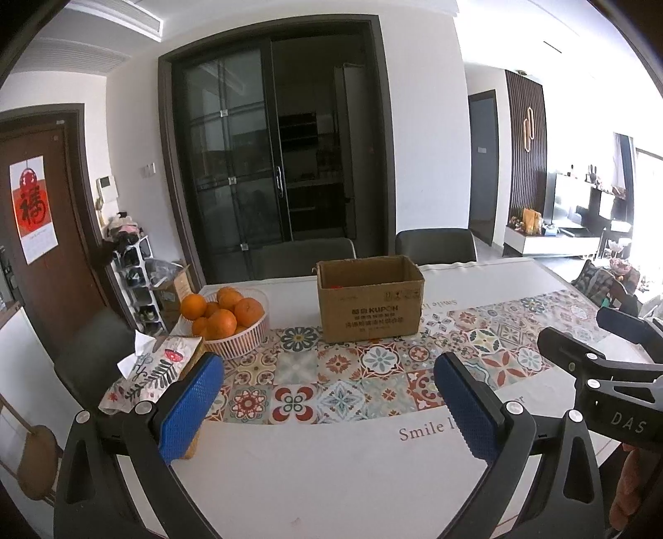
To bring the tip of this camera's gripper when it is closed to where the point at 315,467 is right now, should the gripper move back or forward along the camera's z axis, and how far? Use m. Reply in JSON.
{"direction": "forward", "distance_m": 0.201}

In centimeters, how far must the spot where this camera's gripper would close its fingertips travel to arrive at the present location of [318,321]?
55.9

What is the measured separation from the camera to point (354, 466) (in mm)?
329

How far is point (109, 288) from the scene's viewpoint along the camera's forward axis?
1.46 meters

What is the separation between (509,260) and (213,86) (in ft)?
6.80

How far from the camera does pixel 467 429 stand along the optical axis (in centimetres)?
7.2

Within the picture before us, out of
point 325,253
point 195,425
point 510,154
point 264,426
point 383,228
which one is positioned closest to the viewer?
point 195,425

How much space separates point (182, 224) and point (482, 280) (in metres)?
1.86

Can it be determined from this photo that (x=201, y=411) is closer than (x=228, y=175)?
Yes

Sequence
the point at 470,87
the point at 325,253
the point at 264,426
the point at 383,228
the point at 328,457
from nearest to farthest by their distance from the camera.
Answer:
the point at 328,457 → the point at 264,426 → the point at 325,253 → the point at 383,228 → the point at 470,87

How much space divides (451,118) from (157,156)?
208.9 cm

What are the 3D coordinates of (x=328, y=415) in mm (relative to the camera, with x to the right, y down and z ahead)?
(0, 246, 427)

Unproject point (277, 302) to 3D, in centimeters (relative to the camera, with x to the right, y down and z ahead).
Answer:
(-16.1, 6.5, 78.8)

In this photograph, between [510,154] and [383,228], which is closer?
[383,228]

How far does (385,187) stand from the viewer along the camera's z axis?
1626 mm

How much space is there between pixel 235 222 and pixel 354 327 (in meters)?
1.50

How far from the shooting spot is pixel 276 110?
1.39 m

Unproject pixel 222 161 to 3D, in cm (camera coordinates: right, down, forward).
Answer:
(-74.5, -84.7, 154.0)

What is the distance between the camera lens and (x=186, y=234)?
1.67 metres

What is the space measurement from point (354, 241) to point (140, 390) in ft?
6.08

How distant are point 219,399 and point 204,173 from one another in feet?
5.43

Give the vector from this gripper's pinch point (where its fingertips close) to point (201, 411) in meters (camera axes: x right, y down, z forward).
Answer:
(-0.052, 0.018, -0.046)

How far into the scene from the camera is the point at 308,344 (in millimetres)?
609

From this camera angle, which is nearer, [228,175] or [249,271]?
[228,175]

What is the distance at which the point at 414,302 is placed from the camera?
550 millimetres

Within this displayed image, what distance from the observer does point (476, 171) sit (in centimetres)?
324.6

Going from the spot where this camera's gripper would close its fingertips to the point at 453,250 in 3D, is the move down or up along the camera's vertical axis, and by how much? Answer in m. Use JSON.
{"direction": "up", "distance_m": 0.167}
